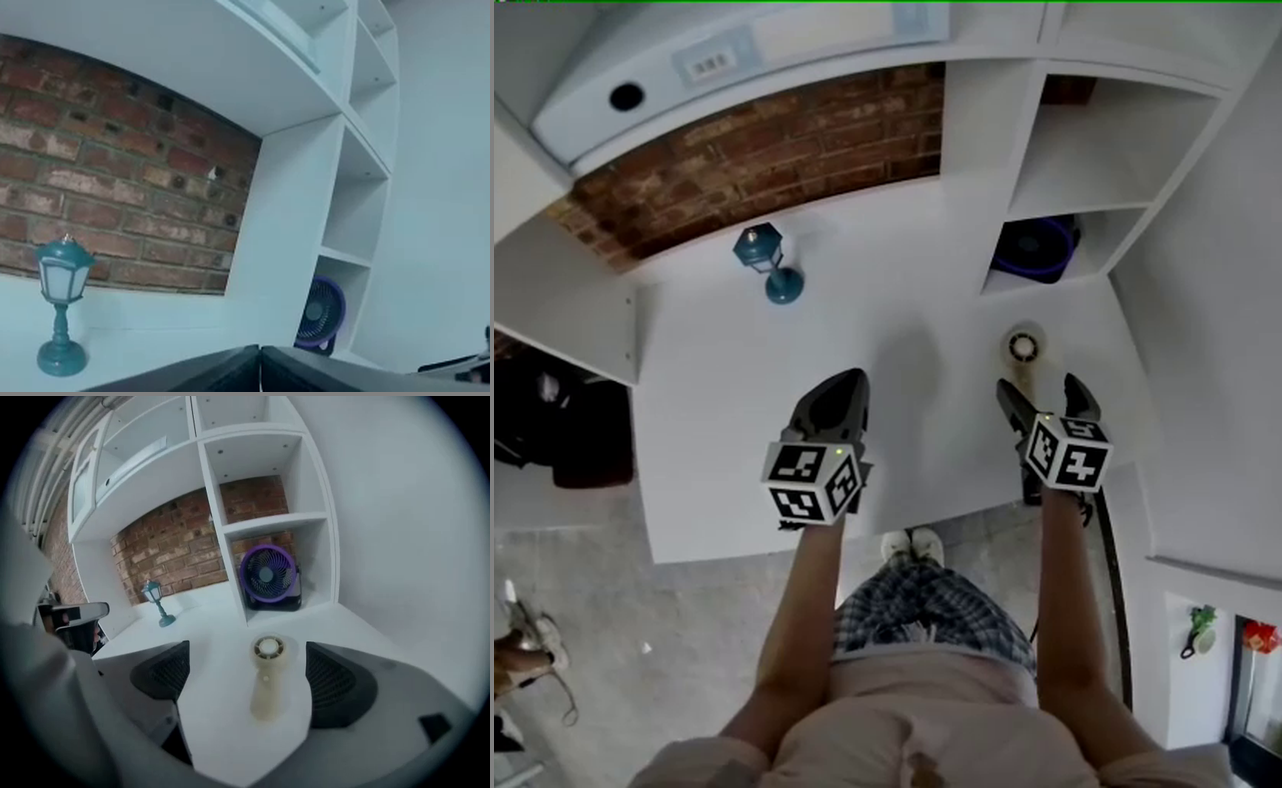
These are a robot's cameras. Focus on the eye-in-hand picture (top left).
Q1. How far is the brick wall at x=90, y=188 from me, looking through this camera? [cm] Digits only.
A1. 42.2

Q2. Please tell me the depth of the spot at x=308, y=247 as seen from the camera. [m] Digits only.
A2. 0.351

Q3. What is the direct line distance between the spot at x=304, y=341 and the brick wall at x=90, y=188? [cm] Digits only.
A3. 56.3

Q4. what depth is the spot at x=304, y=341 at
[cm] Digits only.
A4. 36.0

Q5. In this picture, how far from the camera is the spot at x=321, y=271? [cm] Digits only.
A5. 59.9

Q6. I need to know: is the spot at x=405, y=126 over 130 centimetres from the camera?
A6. no

